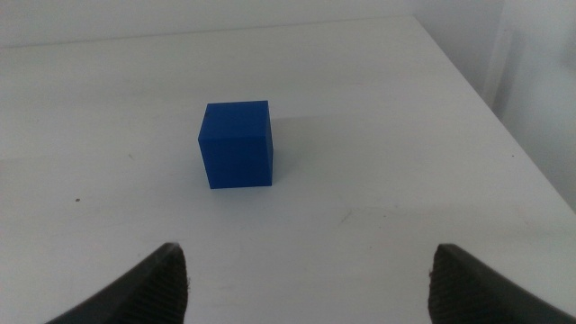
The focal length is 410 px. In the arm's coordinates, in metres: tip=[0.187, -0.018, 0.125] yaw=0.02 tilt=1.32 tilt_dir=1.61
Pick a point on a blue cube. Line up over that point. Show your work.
Blue cube: at (235, 138)
Going straight down, the gripper lands: below the picture
Error right in the picture ≈ -0.048 m
Error up in the picture ≈ 0.177 m
Picture right, in the arm's axes = (cos(yaw), sin(yaw)) = (cos(0.02), sin(0.02)) = (1.000, 0.020)
Picture up, in the arm's axes = (-sin(yaw), cos(yaw)) = (-0.020, 1.000)
Move = error right × picture right + error up × picture up = -0.048 × (1.000, 0.020) + 0.177 × (-0.020, 1.000) = (-0.052, 0.176) m
New position = tip + move = (0.187, -0.018) + (-0.052, 0.176) = (0.135, 0.158) m
Distance to move = √((-0.052)² + 0.176²) = 0.184 m
Lined up already (within 0.02 m)? 0.184 ≥ 0.02, so no
